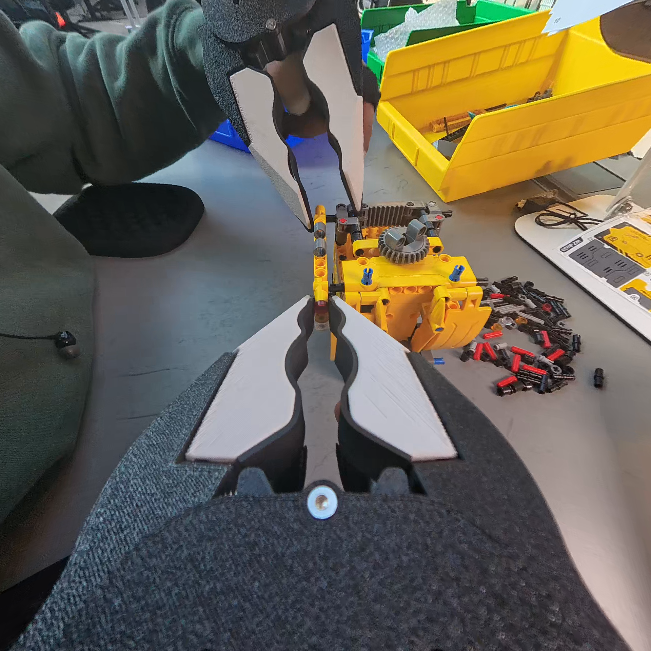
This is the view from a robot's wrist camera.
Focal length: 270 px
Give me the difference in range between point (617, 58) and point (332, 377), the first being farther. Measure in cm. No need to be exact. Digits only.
13
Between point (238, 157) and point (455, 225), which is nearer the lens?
point (455, 225)
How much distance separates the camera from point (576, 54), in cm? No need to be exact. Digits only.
39
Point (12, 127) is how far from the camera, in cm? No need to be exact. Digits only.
25
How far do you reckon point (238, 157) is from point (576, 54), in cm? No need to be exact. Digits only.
51
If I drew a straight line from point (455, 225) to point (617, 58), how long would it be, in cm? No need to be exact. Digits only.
31
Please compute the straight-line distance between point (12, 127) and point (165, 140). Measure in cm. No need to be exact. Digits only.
12
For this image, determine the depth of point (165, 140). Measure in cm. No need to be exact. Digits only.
29
